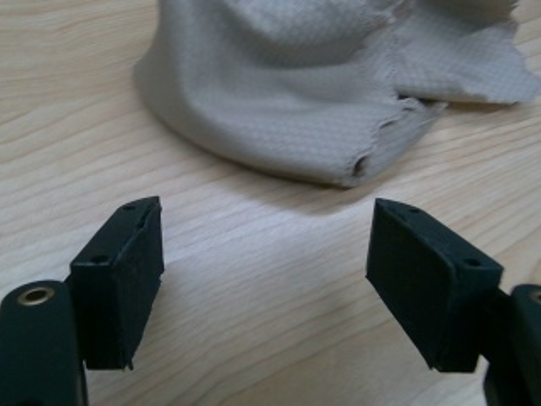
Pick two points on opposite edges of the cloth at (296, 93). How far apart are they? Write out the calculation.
Physical span: about 17.4 cm
Edges: (141, 93), (538, 93)
Span in pixels = 538 - 141 = 397 px
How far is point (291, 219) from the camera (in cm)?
12.6
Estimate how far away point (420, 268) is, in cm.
7.3
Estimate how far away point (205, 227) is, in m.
0.12
